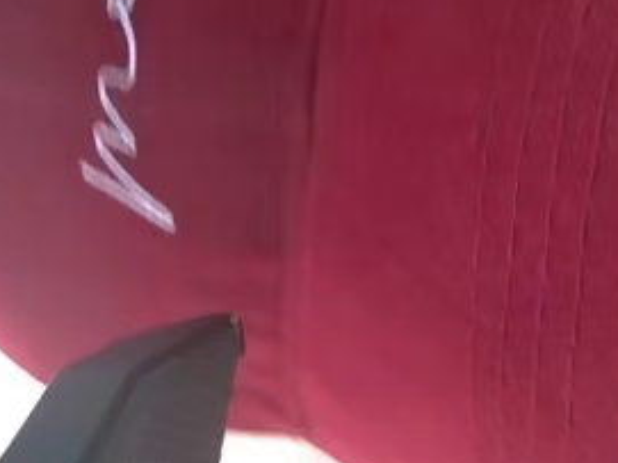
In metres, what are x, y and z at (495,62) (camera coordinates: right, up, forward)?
(0.023, 0.021, 0.108)

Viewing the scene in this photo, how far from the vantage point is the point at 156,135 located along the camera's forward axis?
0.496 feet

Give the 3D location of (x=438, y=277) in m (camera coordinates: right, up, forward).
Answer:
(0.018, -0.006, 0.121)

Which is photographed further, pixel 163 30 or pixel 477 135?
pixel 163 30

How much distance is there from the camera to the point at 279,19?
0.465 feet

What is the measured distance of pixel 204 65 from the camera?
0.149m

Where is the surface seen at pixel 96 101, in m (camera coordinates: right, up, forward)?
(-0.034, 0.021, 0.154)

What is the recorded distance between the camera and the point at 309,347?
153mm

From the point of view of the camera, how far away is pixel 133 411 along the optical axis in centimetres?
7.4

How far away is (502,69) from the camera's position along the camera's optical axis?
0.353ft

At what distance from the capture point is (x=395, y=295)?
130mm

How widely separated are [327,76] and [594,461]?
2.66 inches

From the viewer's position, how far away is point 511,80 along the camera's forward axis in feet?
0.351

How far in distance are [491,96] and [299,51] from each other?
0.040 metres

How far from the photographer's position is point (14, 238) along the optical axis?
0.174 m

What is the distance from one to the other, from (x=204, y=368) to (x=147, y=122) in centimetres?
6.8

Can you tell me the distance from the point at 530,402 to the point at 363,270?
3.4 centimetres

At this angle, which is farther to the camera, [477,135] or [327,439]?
[327,439]

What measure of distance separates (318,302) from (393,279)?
0.022 metres
